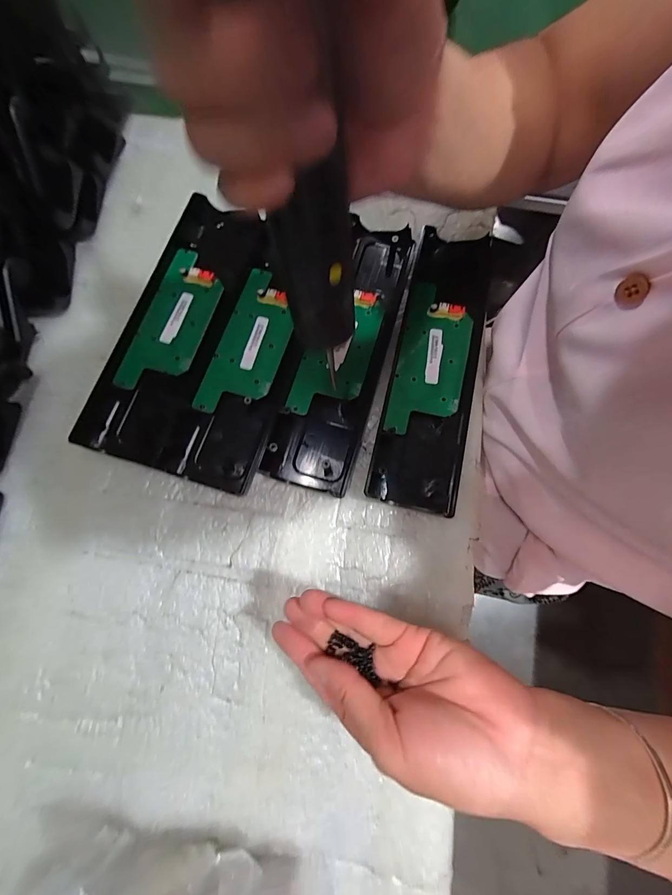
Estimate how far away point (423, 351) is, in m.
0.28
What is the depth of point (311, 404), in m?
0.28
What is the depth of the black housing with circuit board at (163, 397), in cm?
29.6
